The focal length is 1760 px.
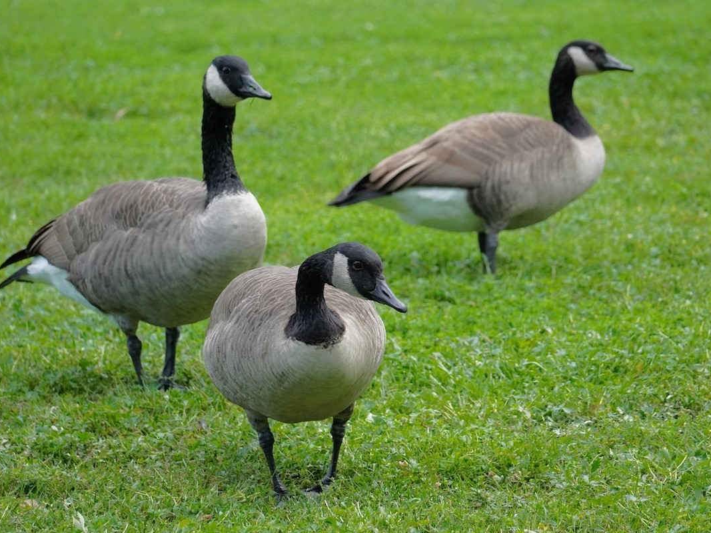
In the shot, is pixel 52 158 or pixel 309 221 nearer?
pixel 309 221

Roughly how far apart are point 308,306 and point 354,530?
1051mm

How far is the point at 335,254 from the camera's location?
310 inches

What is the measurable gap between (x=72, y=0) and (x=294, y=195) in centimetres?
2009

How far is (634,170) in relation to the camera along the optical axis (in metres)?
20.0

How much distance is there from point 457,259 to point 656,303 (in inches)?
128

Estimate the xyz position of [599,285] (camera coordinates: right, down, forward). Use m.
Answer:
(1.95, 0.15, 14.09)

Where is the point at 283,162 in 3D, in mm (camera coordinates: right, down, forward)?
(-866, -1247, 21211)

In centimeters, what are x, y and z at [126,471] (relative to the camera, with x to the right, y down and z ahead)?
(-124, 111, 954)

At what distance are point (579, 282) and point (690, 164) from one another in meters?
6.29

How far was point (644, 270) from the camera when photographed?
14454mm

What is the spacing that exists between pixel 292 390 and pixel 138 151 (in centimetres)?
1404

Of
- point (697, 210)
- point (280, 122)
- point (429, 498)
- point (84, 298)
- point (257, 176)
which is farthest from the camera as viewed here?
point (280, 122)

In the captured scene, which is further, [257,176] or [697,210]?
[257,176]

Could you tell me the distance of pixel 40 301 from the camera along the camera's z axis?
14.6 metres

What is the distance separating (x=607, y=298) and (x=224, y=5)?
25153mm

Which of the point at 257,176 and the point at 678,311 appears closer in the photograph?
the point at 678,311

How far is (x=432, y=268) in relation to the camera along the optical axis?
15390mm

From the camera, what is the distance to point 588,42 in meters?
16.2

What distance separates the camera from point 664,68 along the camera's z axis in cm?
2694

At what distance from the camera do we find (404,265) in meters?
15.6

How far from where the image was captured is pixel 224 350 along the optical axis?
8713 millimetres

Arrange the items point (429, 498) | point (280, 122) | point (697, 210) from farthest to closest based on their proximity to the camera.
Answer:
point (280, 122) → point (697, 210) → point (429, 498)
